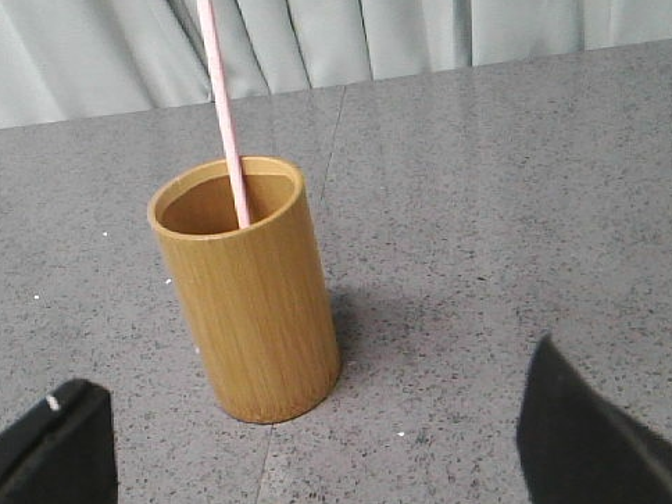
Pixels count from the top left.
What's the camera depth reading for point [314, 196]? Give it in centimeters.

Approximately 58.5 cm

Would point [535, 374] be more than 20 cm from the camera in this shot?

No

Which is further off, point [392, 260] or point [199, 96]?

Point [199, 96]

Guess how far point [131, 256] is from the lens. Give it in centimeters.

Approximately 55.5 cm

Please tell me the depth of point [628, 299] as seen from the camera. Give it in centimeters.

Approximately 42.6 cm

